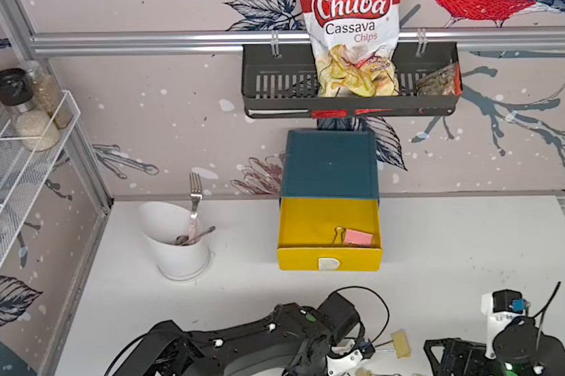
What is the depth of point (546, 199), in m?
1.230
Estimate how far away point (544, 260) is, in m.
1.105
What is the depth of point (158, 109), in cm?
109.6
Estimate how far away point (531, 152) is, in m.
1.205
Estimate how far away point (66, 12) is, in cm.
91.5
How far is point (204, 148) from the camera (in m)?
1.178
